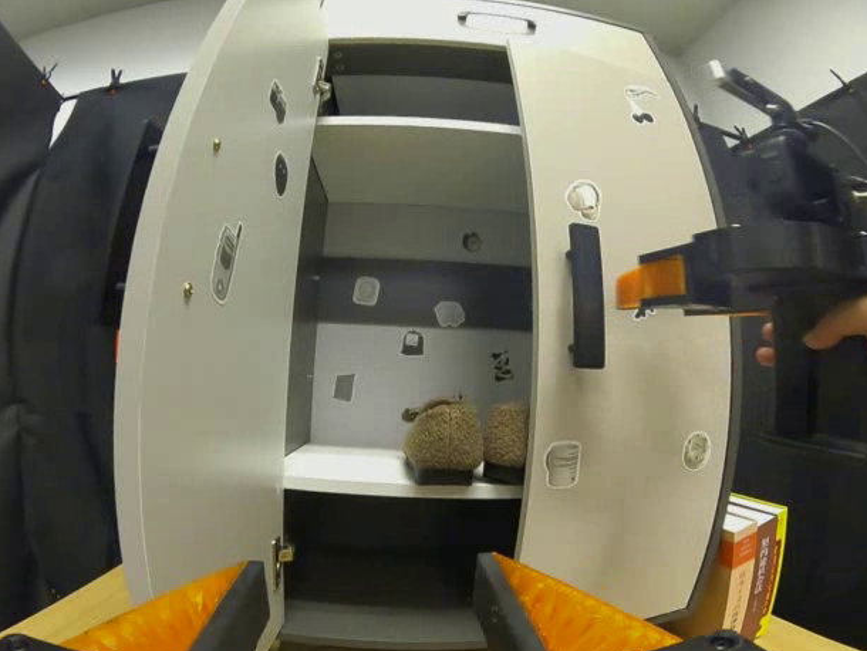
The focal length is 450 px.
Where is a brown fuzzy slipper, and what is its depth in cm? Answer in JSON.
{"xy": [447, 424], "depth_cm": 46.2}
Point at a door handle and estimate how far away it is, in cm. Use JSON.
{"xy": [584, 235], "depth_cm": 40.0}
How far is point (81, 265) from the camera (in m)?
0.953
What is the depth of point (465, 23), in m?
0.482
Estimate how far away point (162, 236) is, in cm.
19.9
